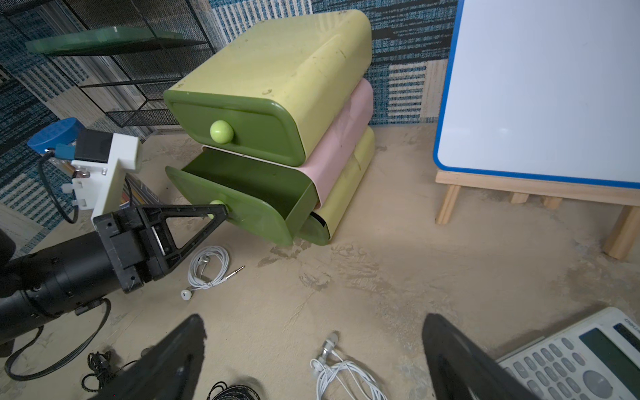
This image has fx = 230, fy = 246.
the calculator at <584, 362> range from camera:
21.9 cm
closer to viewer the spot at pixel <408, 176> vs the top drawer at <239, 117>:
the top drawer at <239, 117>
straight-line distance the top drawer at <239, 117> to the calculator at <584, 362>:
39.8 cm
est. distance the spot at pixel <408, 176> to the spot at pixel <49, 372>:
61.8 cm
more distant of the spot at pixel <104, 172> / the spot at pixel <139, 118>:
the spot at pixel <139, 118>
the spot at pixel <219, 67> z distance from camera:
27.1 cm
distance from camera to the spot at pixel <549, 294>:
26.8 cm
